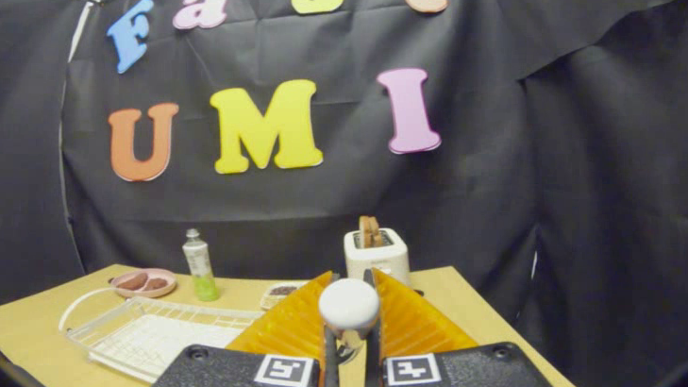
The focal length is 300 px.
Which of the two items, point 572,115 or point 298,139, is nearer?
point 572,115

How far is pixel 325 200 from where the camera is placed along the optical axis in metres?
0.91

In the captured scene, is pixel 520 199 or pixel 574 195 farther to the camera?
pixel 520 199

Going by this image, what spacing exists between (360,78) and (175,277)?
0.92 m

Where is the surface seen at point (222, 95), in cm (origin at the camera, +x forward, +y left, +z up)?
(89.1, 40.4, 35.4)

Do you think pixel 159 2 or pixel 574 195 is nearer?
pixel 574 195

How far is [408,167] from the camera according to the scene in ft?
2.98

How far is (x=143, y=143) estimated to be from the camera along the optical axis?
0.89 m

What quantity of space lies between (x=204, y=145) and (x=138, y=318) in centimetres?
64.6

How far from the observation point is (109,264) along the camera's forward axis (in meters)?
0.90

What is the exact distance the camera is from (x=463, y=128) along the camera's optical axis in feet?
2.96

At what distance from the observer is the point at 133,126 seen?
0.88 meters

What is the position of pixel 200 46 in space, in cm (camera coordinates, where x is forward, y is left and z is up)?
(86.9, 52.1, 57.4)

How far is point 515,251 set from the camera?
89.7 cm

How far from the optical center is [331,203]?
90.4cm

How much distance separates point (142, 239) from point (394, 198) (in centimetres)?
88.7

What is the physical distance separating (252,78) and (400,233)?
73.7cm

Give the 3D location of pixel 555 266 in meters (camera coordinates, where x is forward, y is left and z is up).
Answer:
(0.745, -0.640, -0.287)

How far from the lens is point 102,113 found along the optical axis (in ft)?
2.81

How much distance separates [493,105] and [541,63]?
239mm

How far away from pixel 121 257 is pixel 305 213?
2.519ft
